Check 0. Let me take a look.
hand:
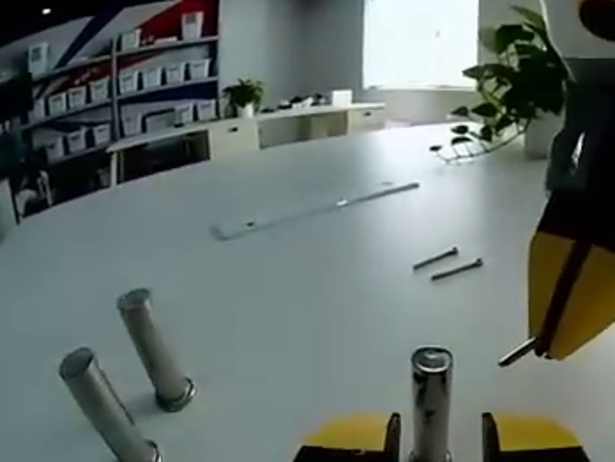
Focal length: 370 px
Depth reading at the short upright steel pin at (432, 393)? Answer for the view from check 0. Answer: 10.9 centimetres from the camera.
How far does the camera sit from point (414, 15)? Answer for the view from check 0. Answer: Estimated at 324.2 centimetres.
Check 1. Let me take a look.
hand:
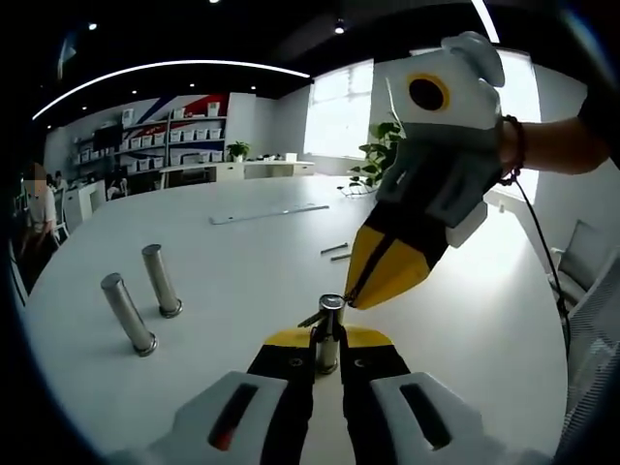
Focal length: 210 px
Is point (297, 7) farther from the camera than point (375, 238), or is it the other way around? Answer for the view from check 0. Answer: It's point (297, 7).
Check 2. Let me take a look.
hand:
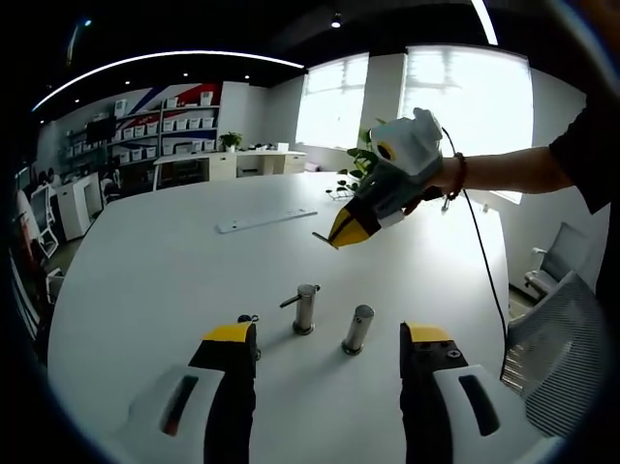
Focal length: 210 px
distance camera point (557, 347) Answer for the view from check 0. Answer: It's about 10.7 centimetres away.
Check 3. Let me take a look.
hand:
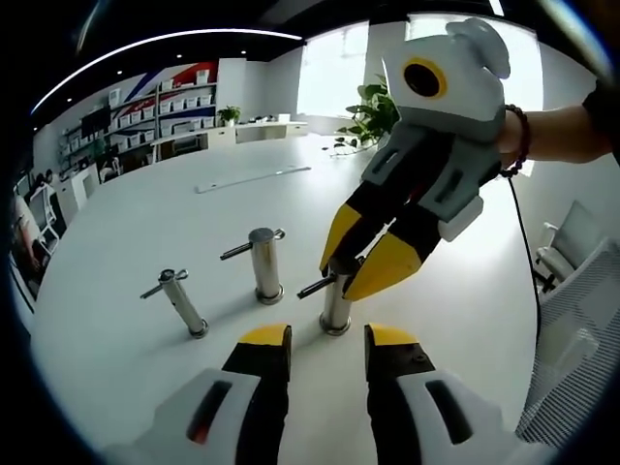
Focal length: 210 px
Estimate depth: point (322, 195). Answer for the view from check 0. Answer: About 52.6 centimetres.
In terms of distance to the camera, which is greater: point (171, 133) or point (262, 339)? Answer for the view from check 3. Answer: Point (171, 133) is further away.
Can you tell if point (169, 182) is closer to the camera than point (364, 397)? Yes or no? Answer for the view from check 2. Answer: No
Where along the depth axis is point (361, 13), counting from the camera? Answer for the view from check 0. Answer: 392.1 centimetres or so.
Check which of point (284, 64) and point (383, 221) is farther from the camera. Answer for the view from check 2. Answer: Point (284, 64) is more distant.
